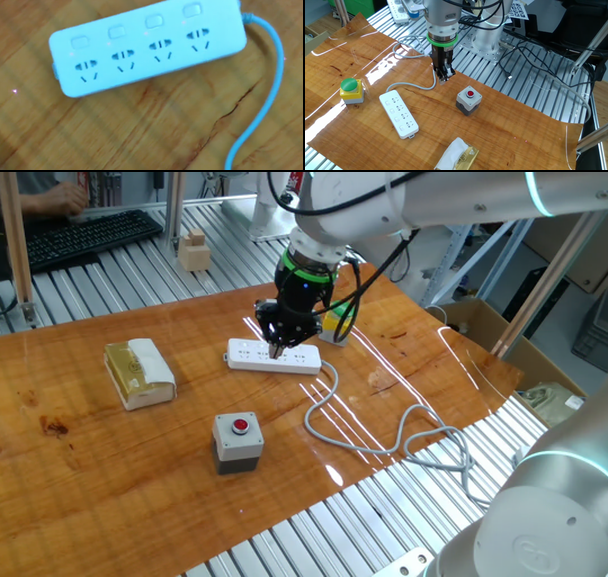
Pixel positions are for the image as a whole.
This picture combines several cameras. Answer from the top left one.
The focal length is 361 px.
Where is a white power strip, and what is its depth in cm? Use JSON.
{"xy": [147, 42], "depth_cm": 39.6}
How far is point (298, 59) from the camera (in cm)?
42.1
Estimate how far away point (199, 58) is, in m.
0.396
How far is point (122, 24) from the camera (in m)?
0.395
